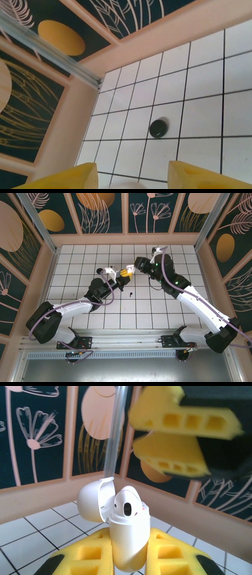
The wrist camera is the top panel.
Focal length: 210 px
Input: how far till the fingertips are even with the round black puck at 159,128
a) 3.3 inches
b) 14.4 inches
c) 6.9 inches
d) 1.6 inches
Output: b
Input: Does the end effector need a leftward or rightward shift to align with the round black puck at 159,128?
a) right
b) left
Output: a
